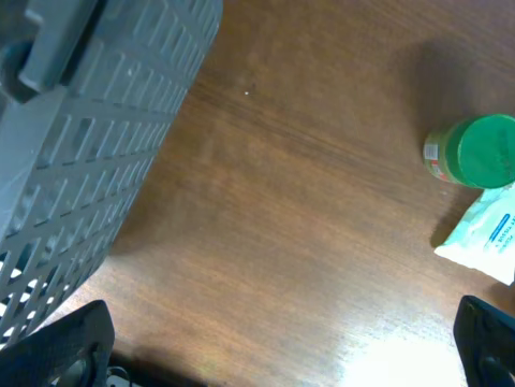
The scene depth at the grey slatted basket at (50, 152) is 6.4 inches.
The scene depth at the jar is 12.0 inches.
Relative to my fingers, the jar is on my right.
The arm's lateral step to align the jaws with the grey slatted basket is 4.4 inches left.
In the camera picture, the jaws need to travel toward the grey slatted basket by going up.
